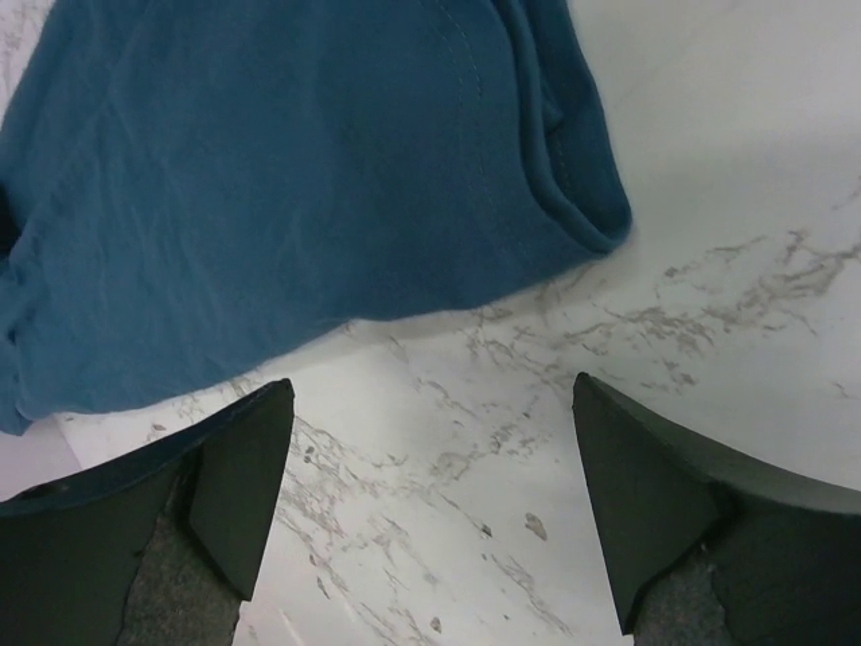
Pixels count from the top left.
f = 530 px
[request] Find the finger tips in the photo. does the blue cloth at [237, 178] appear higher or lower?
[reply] higher
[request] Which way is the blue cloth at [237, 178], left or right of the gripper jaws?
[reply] left
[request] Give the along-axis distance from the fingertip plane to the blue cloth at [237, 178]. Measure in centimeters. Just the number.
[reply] 8.5
